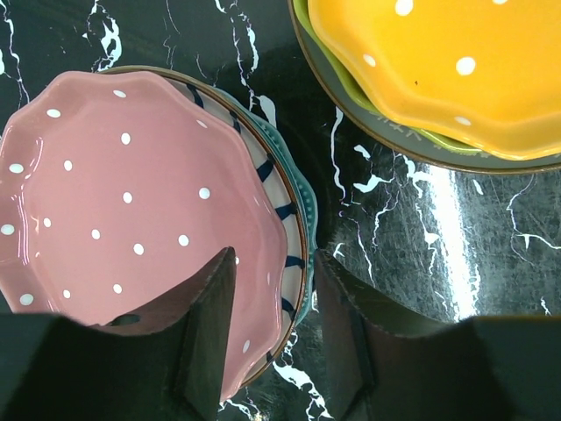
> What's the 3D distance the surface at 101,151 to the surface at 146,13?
10.5 centimetres
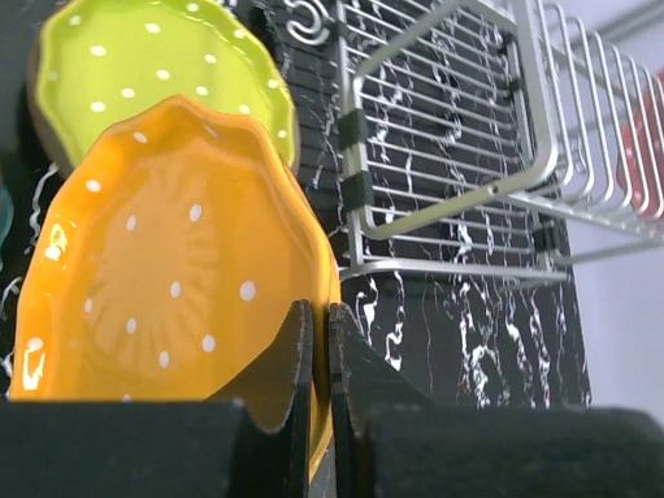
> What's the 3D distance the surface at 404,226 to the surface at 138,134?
21.7 centimetres
